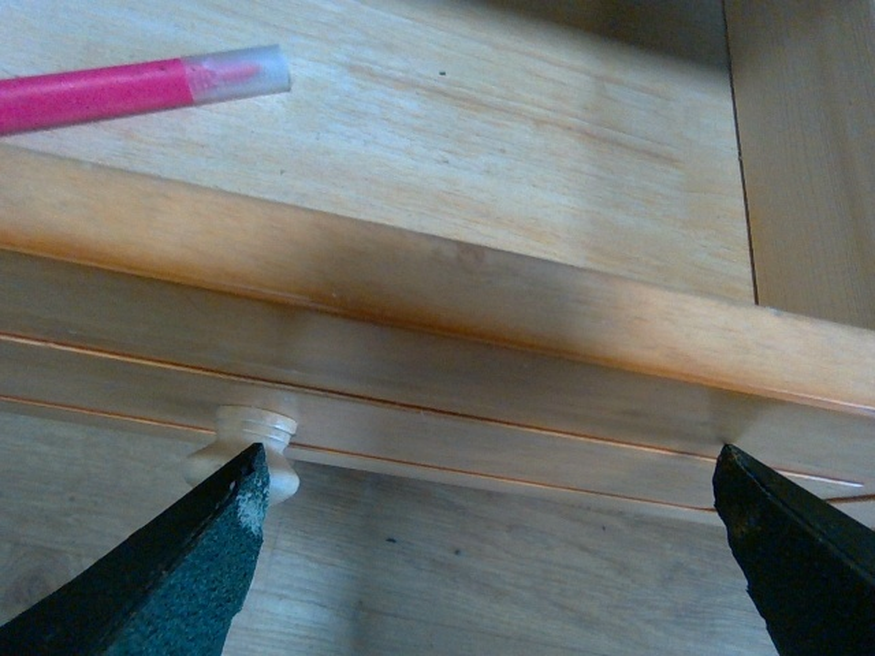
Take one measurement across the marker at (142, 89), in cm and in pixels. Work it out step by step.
True size ~ 1.6 cm
Opposite edges: (139, 63), (146, 114)
Size in the image = sqrt((146 - 139)**2 + (114 - 63)**2) = 51 px
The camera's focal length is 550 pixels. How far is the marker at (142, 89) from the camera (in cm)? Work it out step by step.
Distance from the camera = focal length * true size / size in the image = 550 * 1.6 / 51 = 17.3 cm
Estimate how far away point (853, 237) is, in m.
0.17
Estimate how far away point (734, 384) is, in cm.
7.8
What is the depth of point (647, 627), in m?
0.44
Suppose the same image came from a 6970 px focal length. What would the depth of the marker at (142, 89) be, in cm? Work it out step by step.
Distance from the camera = focal length * true size / size in the image = 6970 * 1.6 / 51 = 218.7 cm
